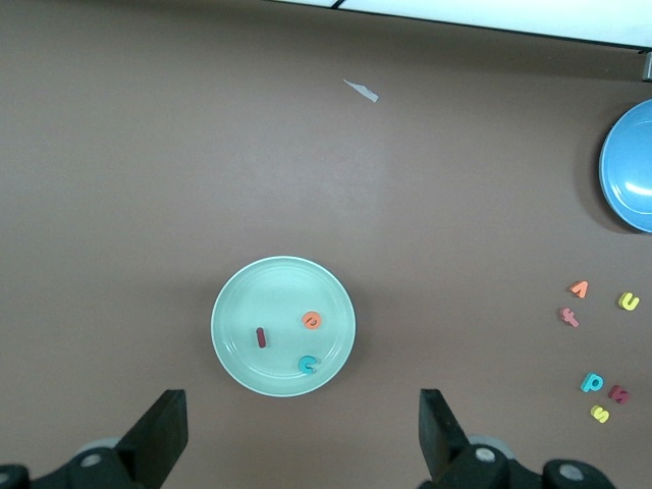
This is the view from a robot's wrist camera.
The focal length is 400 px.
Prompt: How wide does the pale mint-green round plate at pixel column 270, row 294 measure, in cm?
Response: 19.8 cm

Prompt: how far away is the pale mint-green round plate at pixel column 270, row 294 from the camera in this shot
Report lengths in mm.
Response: 559 mm

